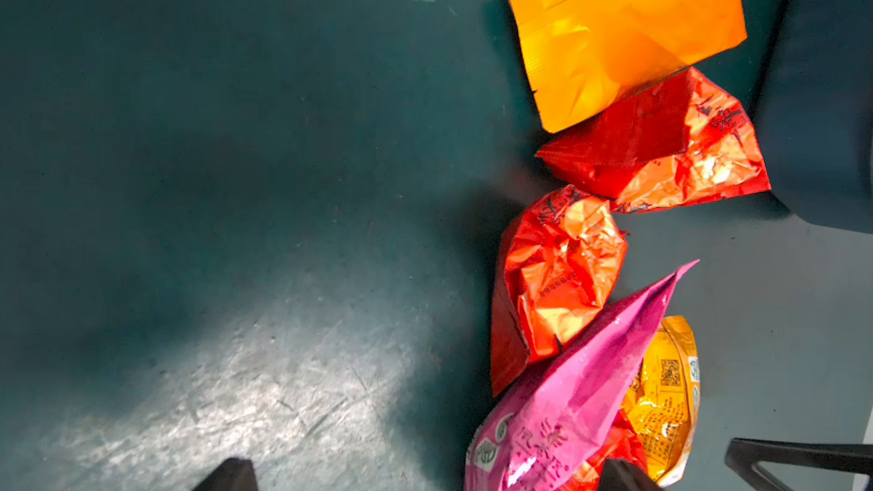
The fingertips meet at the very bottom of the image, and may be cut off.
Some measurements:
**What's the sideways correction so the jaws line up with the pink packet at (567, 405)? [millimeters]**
right 51

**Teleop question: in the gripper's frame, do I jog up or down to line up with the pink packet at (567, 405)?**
down

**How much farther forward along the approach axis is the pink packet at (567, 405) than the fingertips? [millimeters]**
54

